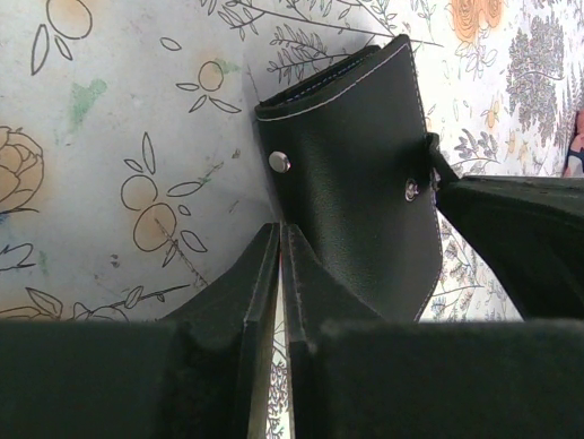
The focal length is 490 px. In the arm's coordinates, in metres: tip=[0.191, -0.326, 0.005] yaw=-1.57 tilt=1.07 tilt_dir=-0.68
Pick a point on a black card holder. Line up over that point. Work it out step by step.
Black card holder: at (342, 134)
Going straight down, the gripper lands at: (268, 231)
Error right in the picture ≈ 0.011 m
Error up in the picture ≈ 0.031 m
Picture right, in the arm's axes = (cos(yaw), sin(yaw)) = (cos(-1.57), sin(-1.57)) = (0.001, -1.000)
Picture up, in the arm's axes = (-sin(yaw), cos(yaw)) = (1.000, 0.001)
Move = error right × picture right + error up × picture up = 0.011 × (0.001, -1.000) + 0.031 × (1.000, 0.001) = (0.031, -0.011) m
Target = tip + move = (0.191, -0.326) + (0.031, -0.011) = (0.222, -0.337) m
Length of the move = √(0.031² + (-0.011)²) = 0.033 m
Lined up before the move (within 0.02 m)? 0.033 ≥ 0.02, so no
